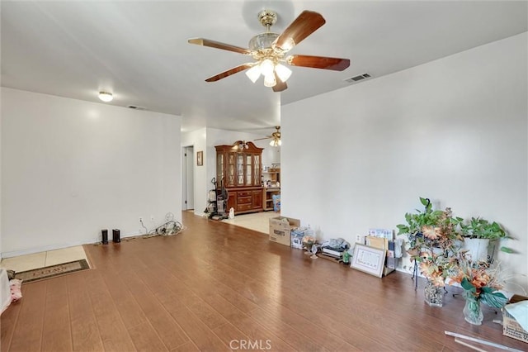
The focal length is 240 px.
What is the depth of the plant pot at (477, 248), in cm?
258.4
